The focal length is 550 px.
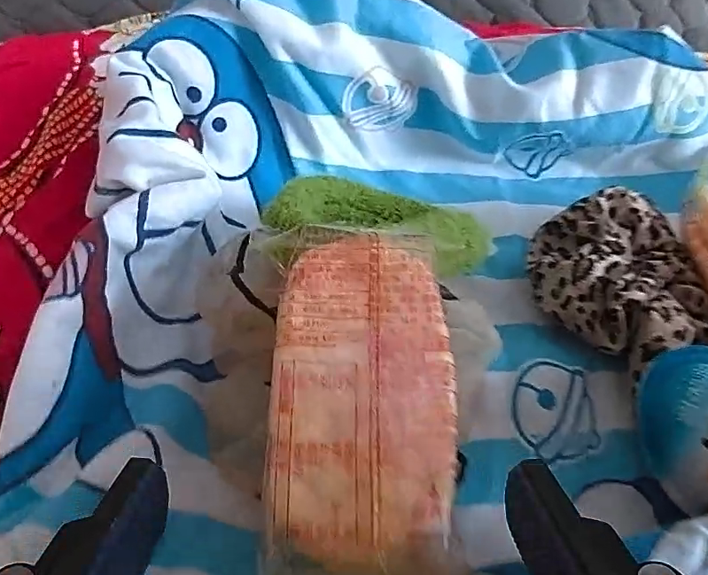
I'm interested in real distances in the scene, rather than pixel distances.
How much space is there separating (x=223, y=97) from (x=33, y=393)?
0.143 meters

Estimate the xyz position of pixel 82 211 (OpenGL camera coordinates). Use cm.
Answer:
(-11.4, 3.4, -21.0)

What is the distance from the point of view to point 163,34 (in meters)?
0.195

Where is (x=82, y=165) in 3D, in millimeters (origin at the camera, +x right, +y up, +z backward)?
(-126, 59, -230)

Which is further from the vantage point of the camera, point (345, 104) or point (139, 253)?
point (345, 104)

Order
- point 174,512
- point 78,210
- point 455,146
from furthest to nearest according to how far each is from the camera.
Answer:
1. point 455,146
2. point 78,210
3. point 174,512

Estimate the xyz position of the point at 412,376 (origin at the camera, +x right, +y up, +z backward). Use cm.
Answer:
(1.2, -1.8, -11.1)

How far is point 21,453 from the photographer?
0.112 metres

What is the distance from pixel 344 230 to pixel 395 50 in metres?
0.121

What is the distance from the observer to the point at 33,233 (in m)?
0.201

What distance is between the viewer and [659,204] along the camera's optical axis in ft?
0.802

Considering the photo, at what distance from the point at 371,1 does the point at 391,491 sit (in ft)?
0.650

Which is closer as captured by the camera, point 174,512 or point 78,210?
point 174,512

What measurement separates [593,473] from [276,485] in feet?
0.375

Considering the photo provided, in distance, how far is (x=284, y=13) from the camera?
0.201 metres

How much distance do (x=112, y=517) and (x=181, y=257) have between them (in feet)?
0.358

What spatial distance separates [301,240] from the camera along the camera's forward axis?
0.140m

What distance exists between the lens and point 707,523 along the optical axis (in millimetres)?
114

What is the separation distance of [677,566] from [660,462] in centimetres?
3.8

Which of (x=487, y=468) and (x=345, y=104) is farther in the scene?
(x=345, y=104)

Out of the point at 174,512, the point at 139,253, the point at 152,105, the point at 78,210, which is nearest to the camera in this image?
the point at 174,512

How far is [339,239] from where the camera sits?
133mm

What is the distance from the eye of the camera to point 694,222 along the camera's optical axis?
0.194 metres
